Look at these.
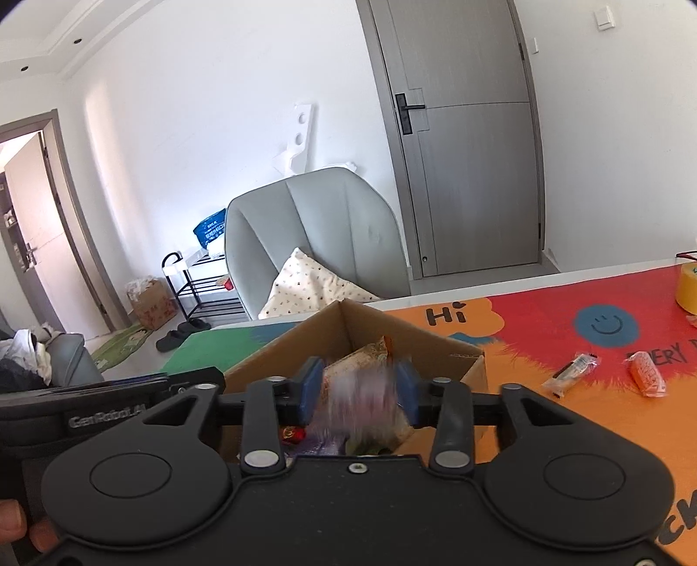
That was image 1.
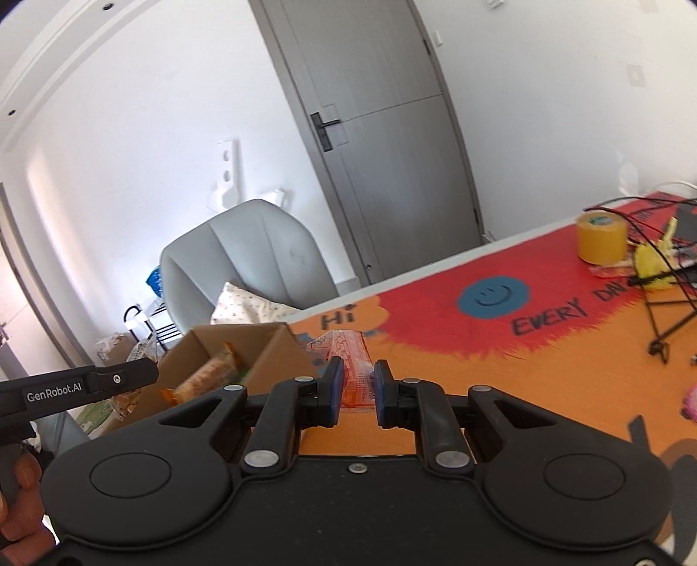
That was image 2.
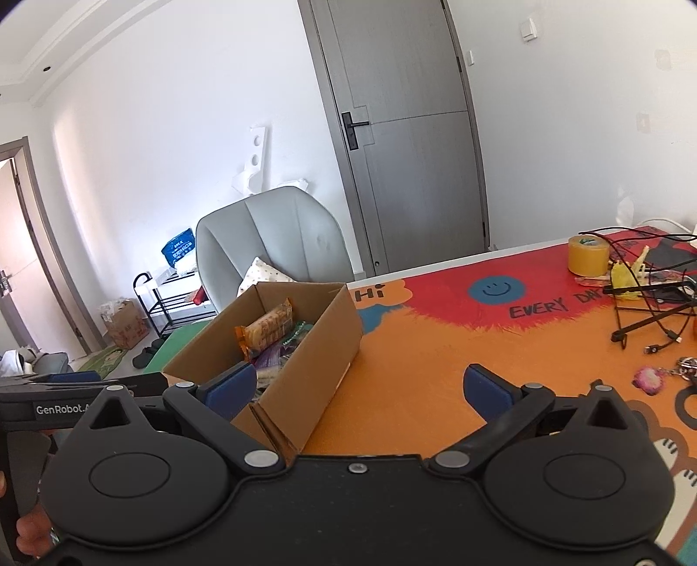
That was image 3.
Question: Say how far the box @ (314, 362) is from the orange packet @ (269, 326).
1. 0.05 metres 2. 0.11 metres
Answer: 2

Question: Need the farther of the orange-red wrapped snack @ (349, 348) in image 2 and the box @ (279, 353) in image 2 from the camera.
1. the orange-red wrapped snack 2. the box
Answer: 2

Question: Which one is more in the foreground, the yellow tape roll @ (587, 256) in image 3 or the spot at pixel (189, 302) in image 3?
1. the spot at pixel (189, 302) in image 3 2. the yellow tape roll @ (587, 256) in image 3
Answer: 2

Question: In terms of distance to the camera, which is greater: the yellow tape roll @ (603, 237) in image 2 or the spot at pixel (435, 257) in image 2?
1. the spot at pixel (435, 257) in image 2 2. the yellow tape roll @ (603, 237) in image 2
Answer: 1

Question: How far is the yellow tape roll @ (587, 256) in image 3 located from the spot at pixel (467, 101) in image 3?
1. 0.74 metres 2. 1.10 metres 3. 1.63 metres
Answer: 3

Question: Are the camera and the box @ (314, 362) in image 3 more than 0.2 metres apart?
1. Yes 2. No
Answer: 1

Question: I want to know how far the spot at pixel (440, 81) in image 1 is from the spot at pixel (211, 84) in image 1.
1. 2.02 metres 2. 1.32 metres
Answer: 2

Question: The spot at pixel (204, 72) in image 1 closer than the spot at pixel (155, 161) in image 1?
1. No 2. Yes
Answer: 2

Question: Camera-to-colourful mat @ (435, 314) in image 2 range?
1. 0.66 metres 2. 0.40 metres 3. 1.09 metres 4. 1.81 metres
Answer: 2

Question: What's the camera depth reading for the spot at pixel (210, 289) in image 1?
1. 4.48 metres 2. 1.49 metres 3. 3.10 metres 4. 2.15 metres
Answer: 4

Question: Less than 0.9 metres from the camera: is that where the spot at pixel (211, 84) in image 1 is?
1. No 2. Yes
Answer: 1

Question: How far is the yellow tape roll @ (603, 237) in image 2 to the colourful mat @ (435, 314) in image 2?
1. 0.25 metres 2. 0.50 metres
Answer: 1

